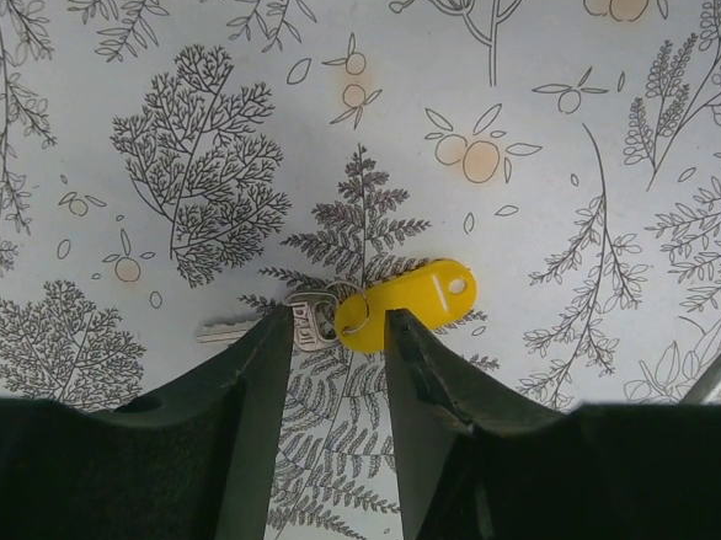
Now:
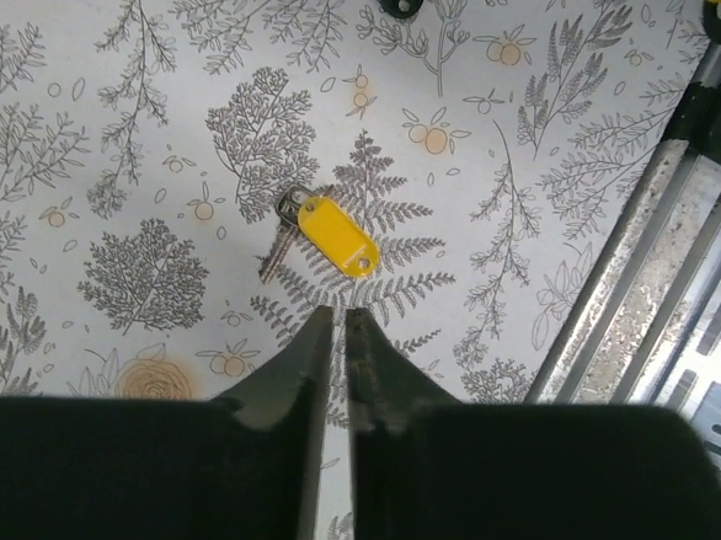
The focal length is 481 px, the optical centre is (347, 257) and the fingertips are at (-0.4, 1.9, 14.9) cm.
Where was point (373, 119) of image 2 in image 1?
[376, 129]
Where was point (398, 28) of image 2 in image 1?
out of view
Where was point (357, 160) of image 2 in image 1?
[350, 195]
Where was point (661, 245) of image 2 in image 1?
out of view
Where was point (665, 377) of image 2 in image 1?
out of view
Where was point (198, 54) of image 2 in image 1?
[84, 28]
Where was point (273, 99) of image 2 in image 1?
[212, 99]
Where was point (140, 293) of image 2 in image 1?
[60, 373]
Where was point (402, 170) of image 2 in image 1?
[424, 209]
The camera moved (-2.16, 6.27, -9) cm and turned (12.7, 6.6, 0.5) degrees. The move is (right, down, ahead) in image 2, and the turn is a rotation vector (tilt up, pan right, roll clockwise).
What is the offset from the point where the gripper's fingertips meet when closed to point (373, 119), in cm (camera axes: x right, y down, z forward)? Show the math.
Same point in image 1: (376, 129)
Lens distortion: small
With the camera's turn undone = (376, 129) rotated by (-12.7, -6.6, -0.5) degrees = (320, 239)
Disparity in y = 239 - 119 = 120 px
Pixels from centre = 239 - 257 = -18 px
Depth = (focal length * move down - pixels from centre * move ahead) / disparity = (481 * 6.27 - (-18) * (-9)) / 120 = (3015.87 - 162) / 120 = 2853.87 / 120 = 23.8 cm
Right of the camera = (x - centre x) * depth / focal length = (373 - 347) * 23.8 / 481 = 1.3 cm
Down from the camera = (y - centre y) * depth / focal length = (119 - 257) * 23.8 / 481 = -6.8 cm
Offset = (right, down, depth) - fingertips = (1.3, -6.8, 23.8) - (-0.4, 1.9, 14.9) = (1.7, -8.7, 8.9) cm
Between the fingers? no
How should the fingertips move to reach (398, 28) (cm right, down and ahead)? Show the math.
Same point in image 1: out of view, so can't triangulate
Estimated depth ~ 23.6 cm
Right of the camera = (x - centre x) * depth / focal length = (398 - 347) * 23.6 / 481 = 2.5 cm
Down from the camera = (y - centre y) * depth / focal length = (28 - 257) * 23.6 / 481 = -11.2 cm
Offset = (right, down, depth) - fingertips = (2.5, -11.2, 23.6) - (-0.4, 1.9, 14.9) = (2.9, -13.1, 8.7) cm
Between the fingers? no
